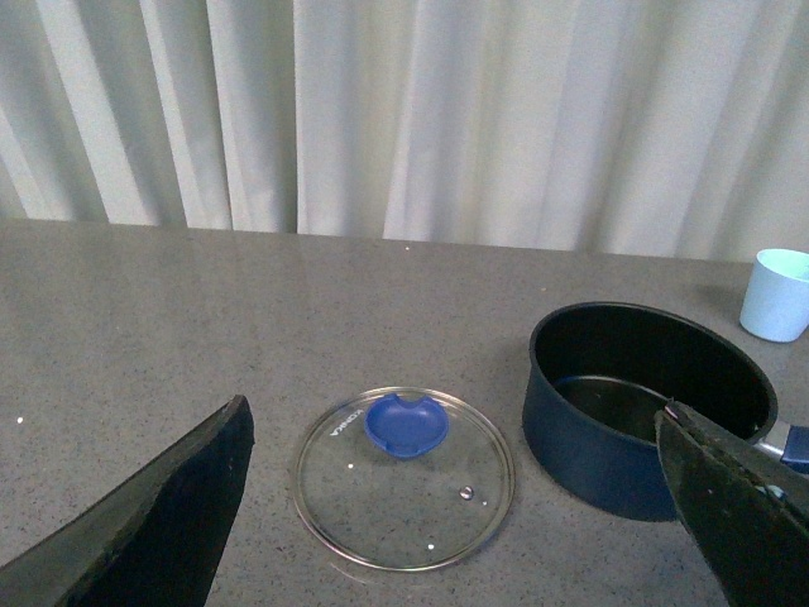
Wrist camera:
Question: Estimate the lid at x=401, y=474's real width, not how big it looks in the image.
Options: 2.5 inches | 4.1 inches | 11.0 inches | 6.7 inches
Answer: 6.7 inches

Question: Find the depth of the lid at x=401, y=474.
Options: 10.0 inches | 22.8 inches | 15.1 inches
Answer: 15.1 inches

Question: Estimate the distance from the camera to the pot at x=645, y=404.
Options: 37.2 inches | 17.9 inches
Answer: 17.9 inches

